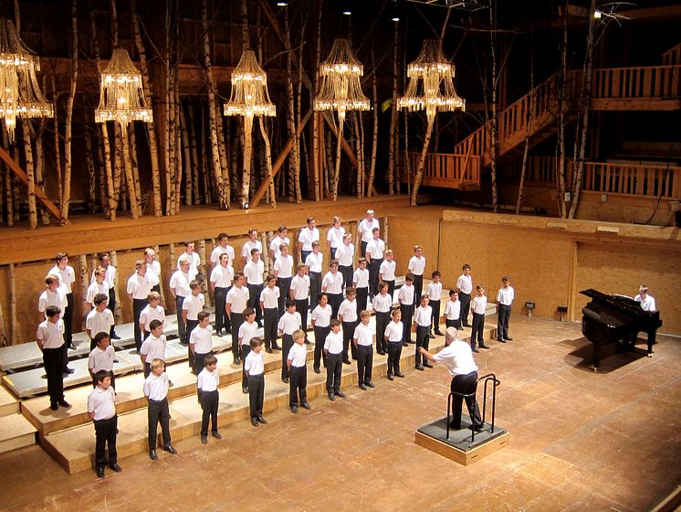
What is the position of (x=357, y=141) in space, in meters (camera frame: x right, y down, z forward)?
(0.39, -2.64, 16.89)

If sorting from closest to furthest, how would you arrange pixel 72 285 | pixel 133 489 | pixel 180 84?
pixel 133 489
pixel 72 285
pixel 180 84

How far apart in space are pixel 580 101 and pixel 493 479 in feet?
30.5

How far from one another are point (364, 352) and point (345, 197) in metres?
7.29

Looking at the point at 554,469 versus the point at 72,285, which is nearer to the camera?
the point at 554,469

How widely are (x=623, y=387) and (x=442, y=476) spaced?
4.17 m

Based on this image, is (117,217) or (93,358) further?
(117,217)

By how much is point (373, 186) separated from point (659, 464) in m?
10.9

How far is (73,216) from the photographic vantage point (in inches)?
538

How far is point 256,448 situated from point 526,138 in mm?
9798

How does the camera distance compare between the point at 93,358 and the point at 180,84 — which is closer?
the point at 93,358

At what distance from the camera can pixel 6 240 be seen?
11.5m

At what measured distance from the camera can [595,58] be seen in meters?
15.7

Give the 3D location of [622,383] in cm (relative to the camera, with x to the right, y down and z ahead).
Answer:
(426, 193, 1109)

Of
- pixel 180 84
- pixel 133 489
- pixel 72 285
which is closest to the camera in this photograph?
pixel 133 489

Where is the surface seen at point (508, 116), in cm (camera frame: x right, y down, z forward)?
(370, -308, 1620)

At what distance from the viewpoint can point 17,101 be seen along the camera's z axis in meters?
9.66

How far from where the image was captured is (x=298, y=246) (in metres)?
14.9

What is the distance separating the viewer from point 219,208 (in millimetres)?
14688

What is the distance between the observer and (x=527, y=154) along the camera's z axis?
15.9 m

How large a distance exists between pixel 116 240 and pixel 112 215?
52cm

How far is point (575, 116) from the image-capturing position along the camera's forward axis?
15.2 meters

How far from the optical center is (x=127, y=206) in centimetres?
1471
